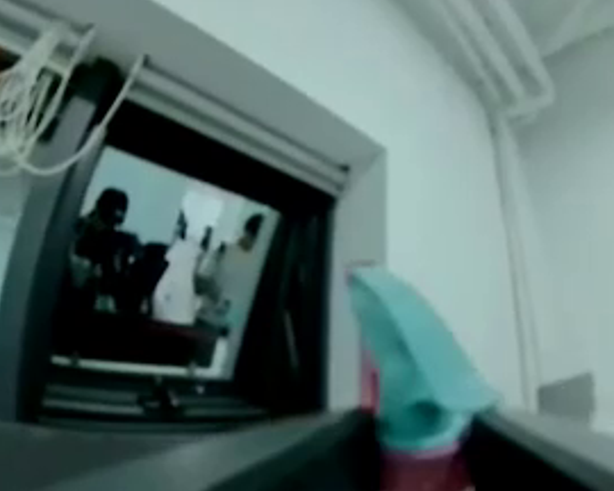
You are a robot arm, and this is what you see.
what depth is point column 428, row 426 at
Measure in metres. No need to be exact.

Approx. 0.1 m

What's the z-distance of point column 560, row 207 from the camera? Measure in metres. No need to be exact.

Approx. 1.7 m

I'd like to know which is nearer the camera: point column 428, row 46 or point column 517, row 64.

Point column 428, row 46

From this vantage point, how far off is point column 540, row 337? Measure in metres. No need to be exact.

Approx. 1.4 m

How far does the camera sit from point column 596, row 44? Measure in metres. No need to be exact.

Approx. 1.7 m

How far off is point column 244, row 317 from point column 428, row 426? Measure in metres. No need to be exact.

Approx. 1.1 m

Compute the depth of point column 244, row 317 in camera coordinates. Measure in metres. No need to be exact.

Approx. 1.2 m

